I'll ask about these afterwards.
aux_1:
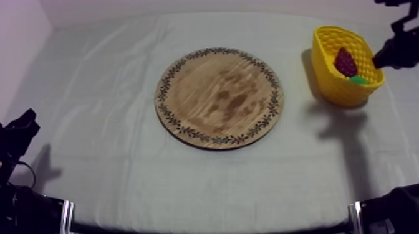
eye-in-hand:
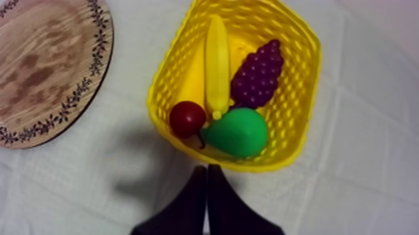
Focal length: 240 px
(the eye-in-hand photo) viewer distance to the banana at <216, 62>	32.5cm.
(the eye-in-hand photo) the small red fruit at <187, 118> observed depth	28.5cm.
